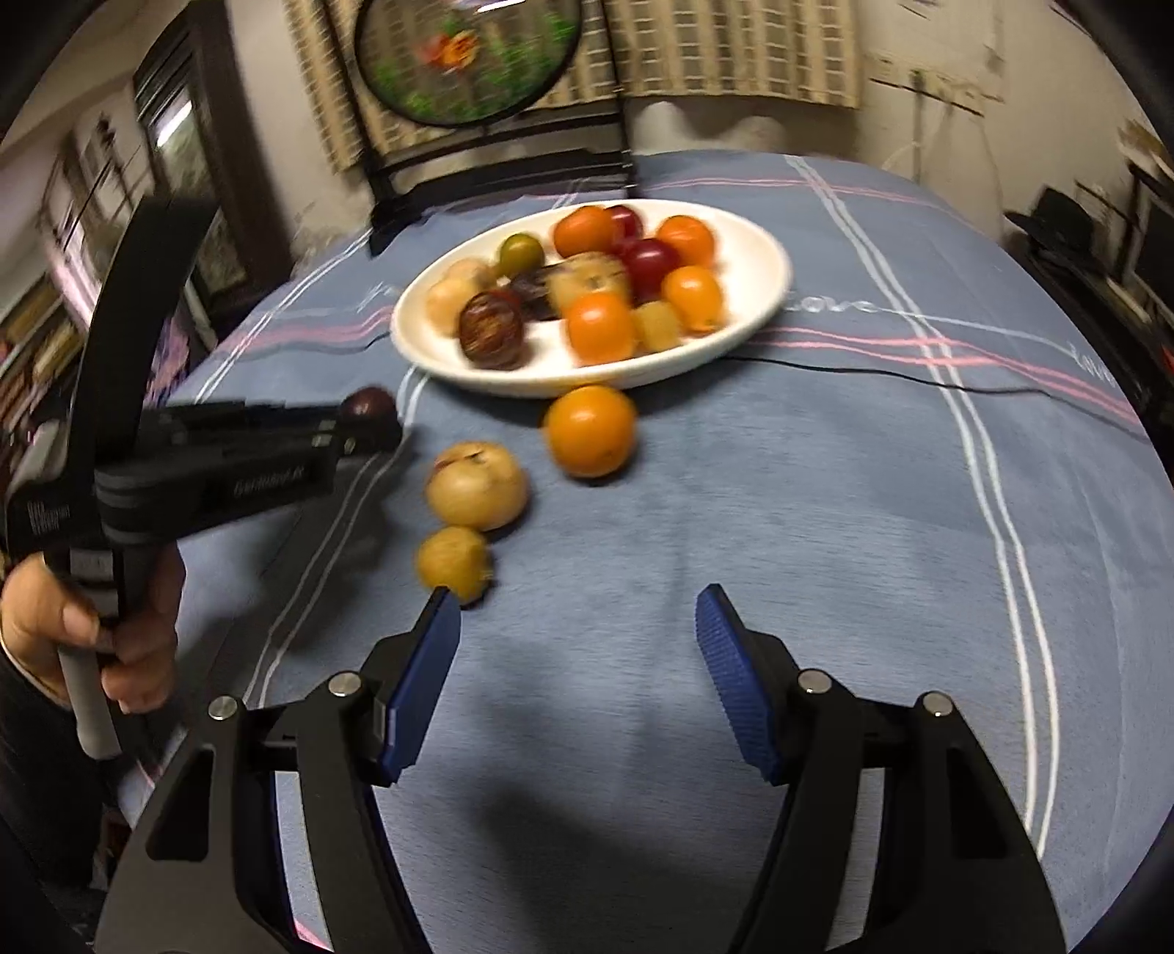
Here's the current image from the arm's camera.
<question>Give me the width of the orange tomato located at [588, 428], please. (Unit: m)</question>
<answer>0.04</answer>
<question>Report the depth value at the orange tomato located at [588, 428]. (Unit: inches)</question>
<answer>7</answer>
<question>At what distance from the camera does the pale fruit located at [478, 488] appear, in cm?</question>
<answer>16</answer>
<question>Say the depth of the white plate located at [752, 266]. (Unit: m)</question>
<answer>0.25</answer>
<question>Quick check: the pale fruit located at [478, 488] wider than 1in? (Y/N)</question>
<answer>Y</answer>
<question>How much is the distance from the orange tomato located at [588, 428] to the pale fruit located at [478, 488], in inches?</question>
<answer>2</answer>
